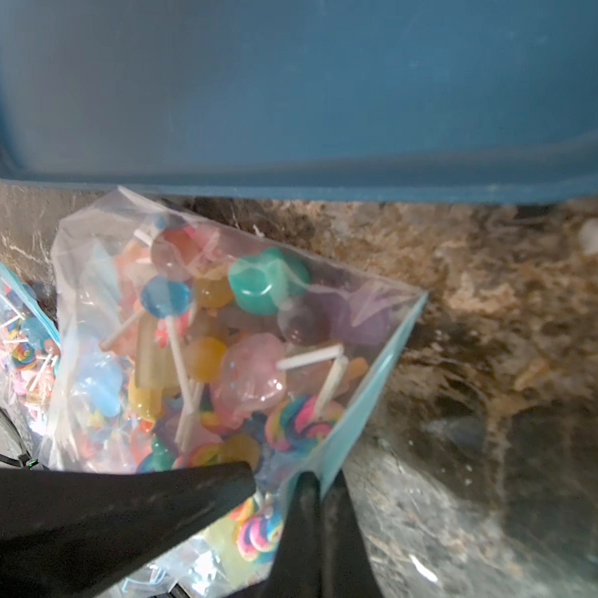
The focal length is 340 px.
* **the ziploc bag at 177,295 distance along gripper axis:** 3.6 centimetres
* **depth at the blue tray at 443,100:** 6.9 centimetres
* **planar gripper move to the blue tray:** 2.5 centimetres to the right, then 9.1 centimetres up
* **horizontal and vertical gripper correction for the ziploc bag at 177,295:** 4.7 centimetres to the left, then 3.9 centimetres up
